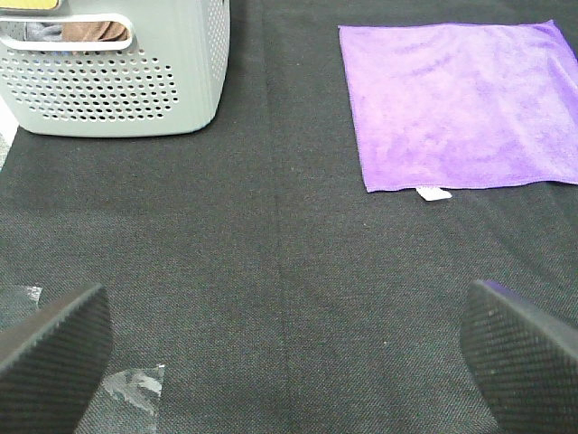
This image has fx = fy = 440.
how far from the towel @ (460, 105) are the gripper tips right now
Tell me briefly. Distance from the fingertips to the towel @ (460, 105): 408 mm.
